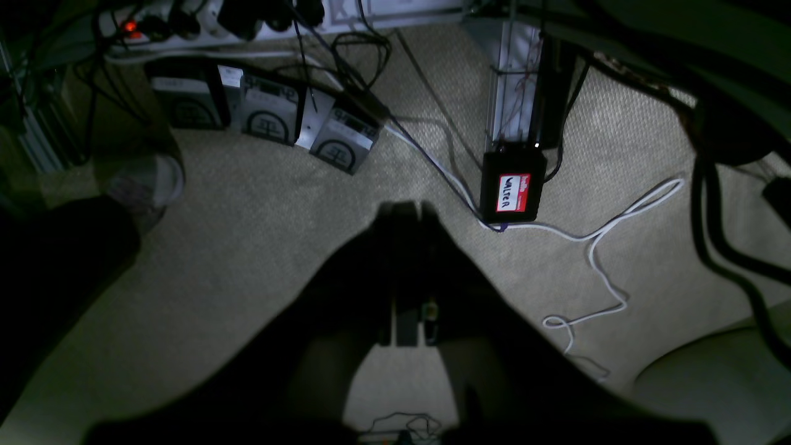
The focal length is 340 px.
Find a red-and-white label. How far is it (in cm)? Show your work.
Pixel: (513, 191)
Edge pixels: (511, 212), (515, 173)
Size in pixels = √((515 − 511)² + (212 − 173)²) = 39 px
Physical size ≈ 6.8 cm
Distance = focal length × physical size ÷ size in pixels = 340 × 6.8 ÷ 39 = 59.3 cm
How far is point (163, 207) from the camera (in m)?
0.651
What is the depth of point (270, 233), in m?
0.704
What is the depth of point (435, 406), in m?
0.996
